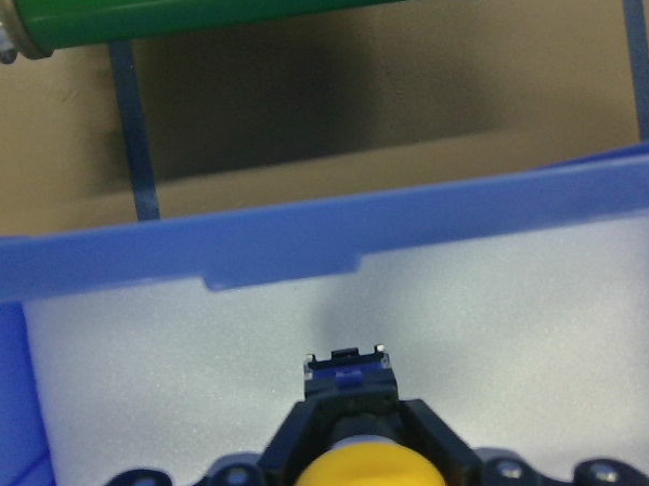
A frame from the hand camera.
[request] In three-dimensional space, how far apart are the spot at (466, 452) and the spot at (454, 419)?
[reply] 9.9 centimeters
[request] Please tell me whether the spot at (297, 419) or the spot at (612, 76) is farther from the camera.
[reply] the spot at (612, 76)
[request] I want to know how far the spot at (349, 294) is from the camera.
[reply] 20.9 centimeters
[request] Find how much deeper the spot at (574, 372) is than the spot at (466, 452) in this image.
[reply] 9.5 centimeters
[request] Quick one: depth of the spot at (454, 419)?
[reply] 21.3 centimeters
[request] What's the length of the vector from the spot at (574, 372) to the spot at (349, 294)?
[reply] 10.2 centimeters
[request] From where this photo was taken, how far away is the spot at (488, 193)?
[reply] 9.7 centimeters
